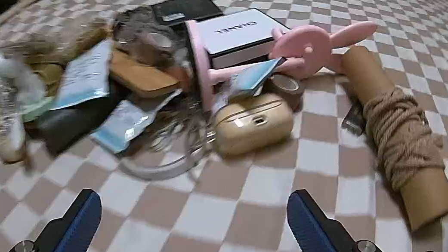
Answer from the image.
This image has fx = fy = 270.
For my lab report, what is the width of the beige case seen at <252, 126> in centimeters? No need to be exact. ~5 cm
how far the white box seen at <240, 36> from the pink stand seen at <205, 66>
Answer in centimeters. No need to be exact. ~10 cm
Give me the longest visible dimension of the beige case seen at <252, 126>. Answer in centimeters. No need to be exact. ~7 cm
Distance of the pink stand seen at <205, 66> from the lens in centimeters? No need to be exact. ~23 cm
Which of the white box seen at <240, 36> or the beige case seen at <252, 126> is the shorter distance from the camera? The beige case
